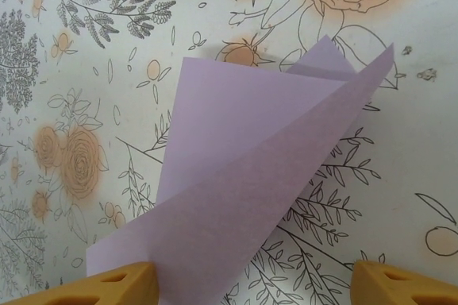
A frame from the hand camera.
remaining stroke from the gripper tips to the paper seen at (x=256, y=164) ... 0.008 m
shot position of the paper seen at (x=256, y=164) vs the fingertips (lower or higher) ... higher
